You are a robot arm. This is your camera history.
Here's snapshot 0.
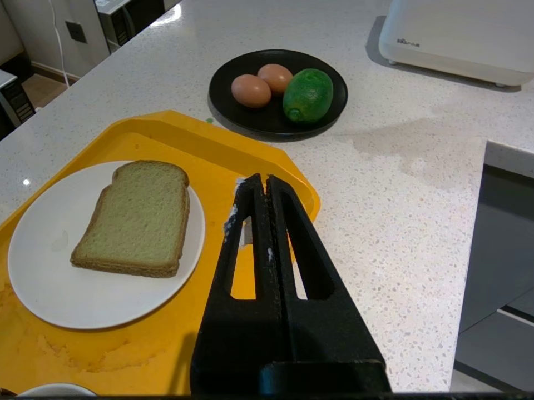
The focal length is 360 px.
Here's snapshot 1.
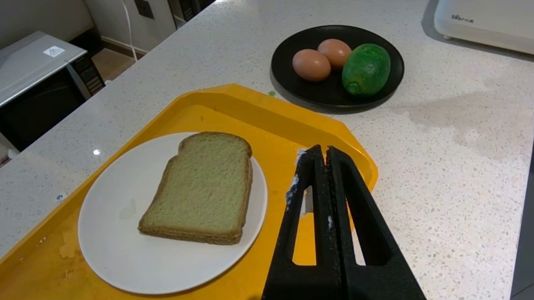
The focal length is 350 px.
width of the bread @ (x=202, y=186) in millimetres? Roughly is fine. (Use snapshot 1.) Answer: 105
